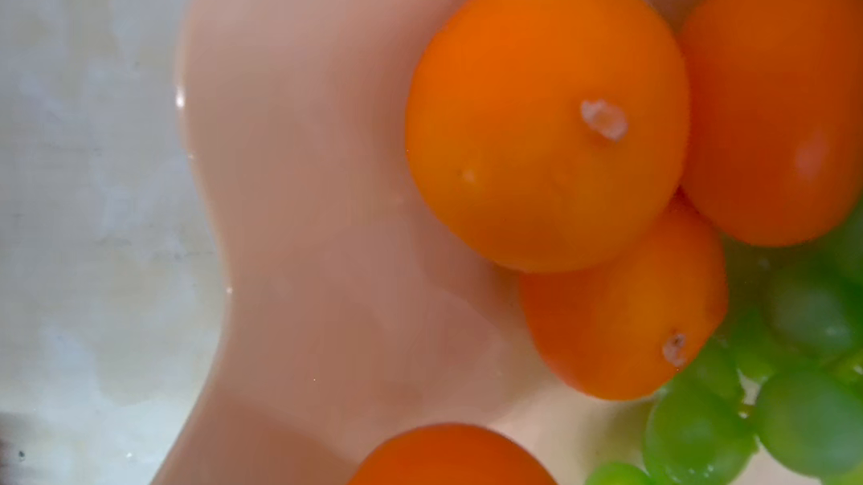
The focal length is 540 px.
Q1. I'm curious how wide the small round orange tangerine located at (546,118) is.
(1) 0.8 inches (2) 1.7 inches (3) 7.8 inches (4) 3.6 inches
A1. (2)

